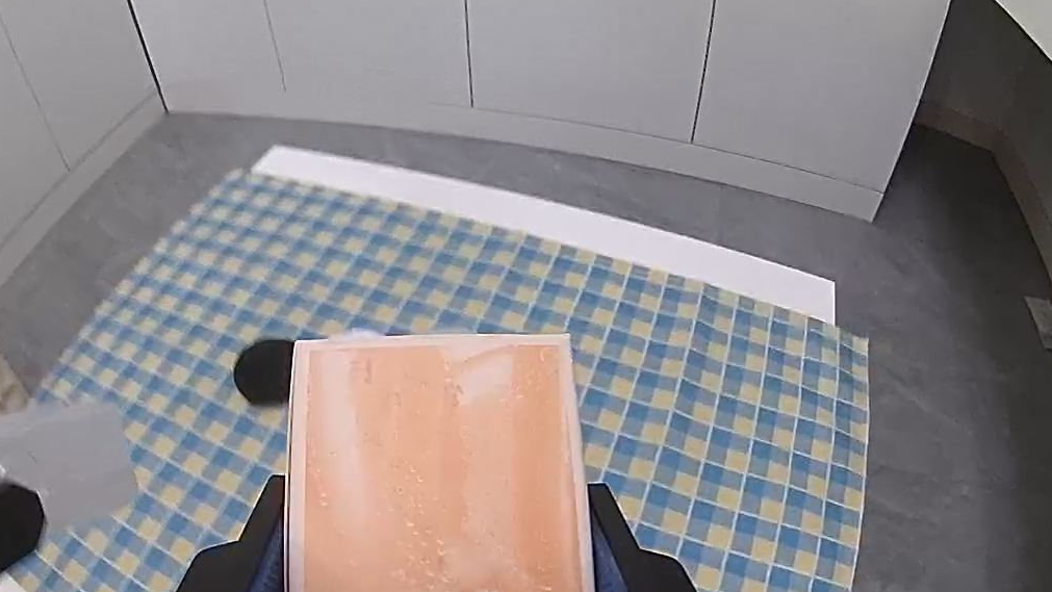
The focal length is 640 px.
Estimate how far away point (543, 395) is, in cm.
10.8
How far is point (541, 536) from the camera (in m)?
0.098
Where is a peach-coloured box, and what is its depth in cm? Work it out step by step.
Position in the image: (436, 456)
Edges: (288, 484), (583, 476)
Span in pixels = sqrt((583 - 288)^2 + (484 - 476)^2) = 295 px
True span ≈ 4.9 cm
Distance = focal length * true span / span in pixels = 640 * 4.9 / 295 = 10.6 cm
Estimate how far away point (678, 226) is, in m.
1.163
